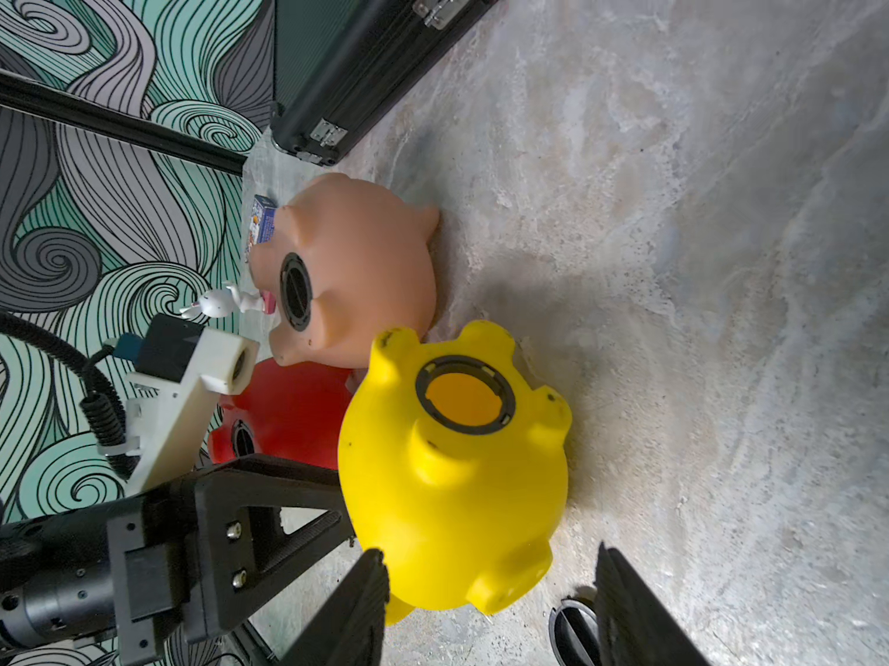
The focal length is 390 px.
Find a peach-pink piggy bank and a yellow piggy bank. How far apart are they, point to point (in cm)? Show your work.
Peach-pink piggy bank: pixel (344, 264), depth ~ 21.8 cm
Yellow piggy bank: pixel (453, 468), depth ~ 13.9 cm
Difference across the image ~ 10.6 cm
Depth difference = 21.8 - 13.9 = 7.9 cm
Total distance = sqrt(difference across the image**2 + depth difference**2) = sqrt(10.6**2 + 7.9**2) = 13.2 cm
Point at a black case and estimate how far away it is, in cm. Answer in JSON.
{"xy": [356, 49], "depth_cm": 28.4}
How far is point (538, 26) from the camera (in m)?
0.23
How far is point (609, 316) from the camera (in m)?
0.19
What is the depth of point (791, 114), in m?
0.14
